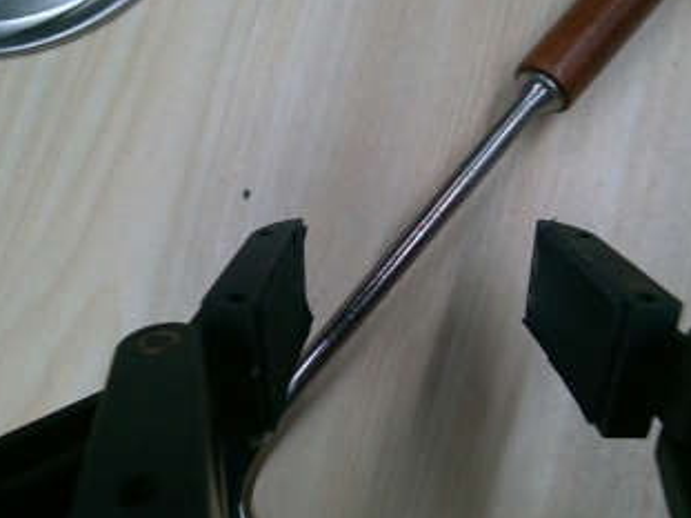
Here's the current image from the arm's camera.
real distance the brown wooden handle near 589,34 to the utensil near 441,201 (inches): 2.3
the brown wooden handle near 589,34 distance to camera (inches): 4.7
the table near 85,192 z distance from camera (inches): 6.0
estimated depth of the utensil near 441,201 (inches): 5.1
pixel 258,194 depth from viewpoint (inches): 5.7
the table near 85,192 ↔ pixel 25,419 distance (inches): 2.7
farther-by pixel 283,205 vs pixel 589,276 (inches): 2.5
